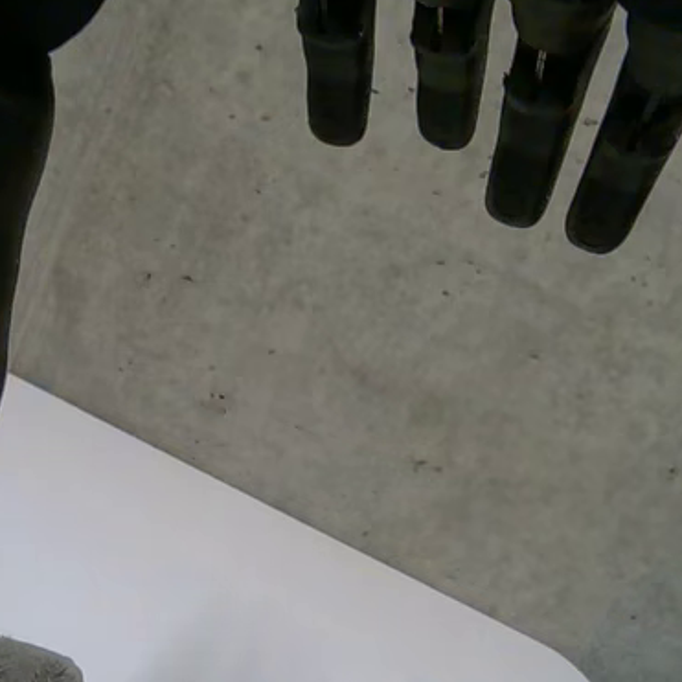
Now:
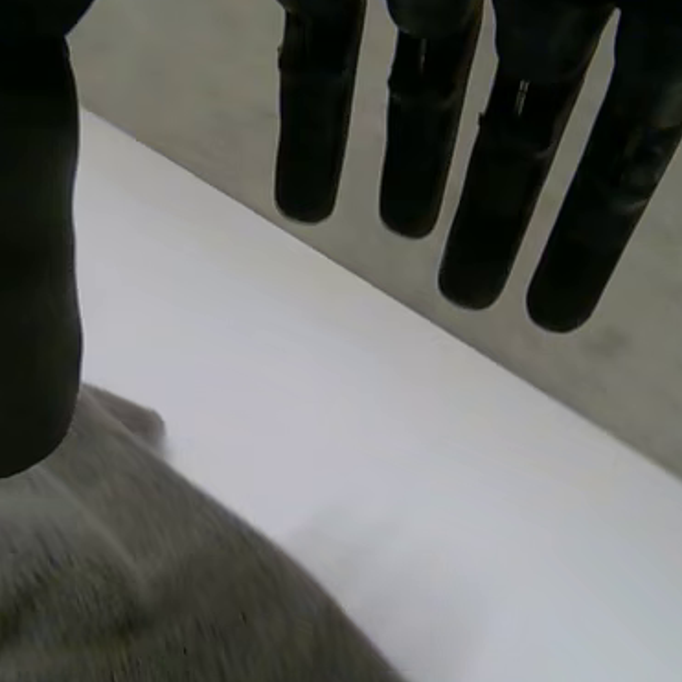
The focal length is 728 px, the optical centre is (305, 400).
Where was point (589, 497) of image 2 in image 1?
[196, 551]
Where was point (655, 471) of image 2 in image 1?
[266, 514]
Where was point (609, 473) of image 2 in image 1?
[220, 524]
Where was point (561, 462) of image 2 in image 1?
[172, 521]
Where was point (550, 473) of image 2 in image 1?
[159, 534]
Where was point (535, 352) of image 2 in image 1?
[154, 415]
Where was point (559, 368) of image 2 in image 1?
[177, 428]
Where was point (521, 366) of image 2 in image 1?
[143, 430]
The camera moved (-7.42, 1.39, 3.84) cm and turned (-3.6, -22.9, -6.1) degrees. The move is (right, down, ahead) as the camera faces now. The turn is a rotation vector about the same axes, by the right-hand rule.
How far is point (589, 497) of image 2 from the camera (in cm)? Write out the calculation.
Match in image 1: (196, 551)
Lens distortion: small
Without the rotation = (196, 551) rotated by (3.6, 22.9, 6.1) degrees = (477, 509)
Parallax in x = 477 - 589 = -112 px
Pixels from centre = 477 - 305 = 172 px
Depth = (focal length × move right - pixels from centre × move ahead) / parallax = (728 × (-7.42) - 172 × 3.84) / (-112) = (-5401.76 - 660.48) / (-112) = -6062.24 / (-112) = 54.1 cm
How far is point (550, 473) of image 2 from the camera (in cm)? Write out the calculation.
Match in image 1: (159, 534)
Lens distortion: small
Without the rotation = (159, 534) rotated by (3.6, 22.9, 6.1) degrees = (442, 486)
Parallax in x = 442 - 550 = -108 px
Pixels from centre = 442 - 305 = 137 px
Depth = (focal length × move right - pixels from centre × move ahead) / parallax = (728 × (-7.42) - 137 × 3.84) / (-108) = (-5401.76 - 526.08) / (-108) = -5927.84 / (-108) = 54.9 cm
